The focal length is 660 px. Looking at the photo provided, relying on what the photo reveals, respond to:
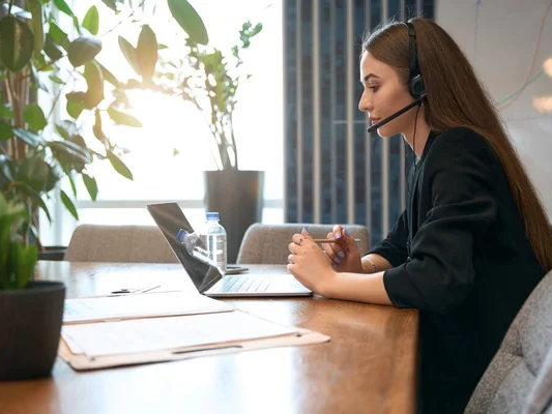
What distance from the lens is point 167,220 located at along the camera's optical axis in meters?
1.46

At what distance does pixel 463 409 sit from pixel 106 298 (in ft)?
2.28

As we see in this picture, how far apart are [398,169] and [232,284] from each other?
7.41 ft

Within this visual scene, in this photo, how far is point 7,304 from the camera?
662 millimetres

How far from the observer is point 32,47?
132cm

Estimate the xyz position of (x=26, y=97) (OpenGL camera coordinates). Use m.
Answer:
(-1.08, 0.47, -2.89)

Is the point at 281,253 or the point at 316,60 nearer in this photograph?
the point at 281,253

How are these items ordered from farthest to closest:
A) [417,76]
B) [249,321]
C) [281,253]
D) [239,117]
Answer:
[239,117] > [281,253] > [417,76] > [249,321]

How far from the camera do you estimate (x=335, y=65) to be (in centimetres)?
353

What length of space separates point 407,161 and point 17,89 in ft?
4.78

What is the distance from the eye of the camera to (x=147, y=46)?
4.07 feet

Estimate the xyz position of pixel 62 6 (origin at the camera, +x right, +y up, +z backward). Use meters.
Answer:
(-0.61, 0.57, -1.91)

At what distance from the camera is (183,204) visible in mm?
3903

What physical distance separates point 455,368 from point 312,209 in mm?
2386

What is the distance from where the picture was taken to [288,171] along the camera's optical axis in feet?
11.9

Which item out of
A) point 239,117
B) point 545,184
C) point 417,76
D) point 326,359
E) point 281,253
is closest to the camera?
point 326,359

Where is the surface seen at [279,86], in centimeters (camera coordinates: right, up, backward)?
(2, 68, -375)

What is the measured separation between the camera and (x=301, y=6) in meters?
3.55

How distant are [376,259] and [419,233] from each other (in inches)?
19.3

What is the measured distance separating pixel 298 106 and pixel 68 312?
8.70 ft

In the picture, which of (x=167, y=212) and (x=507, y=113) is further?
(x=507, y=113)

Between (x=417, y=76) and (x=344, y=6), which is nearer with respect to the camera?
(x=417, y=76)

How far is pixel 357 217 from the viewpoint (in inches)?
140
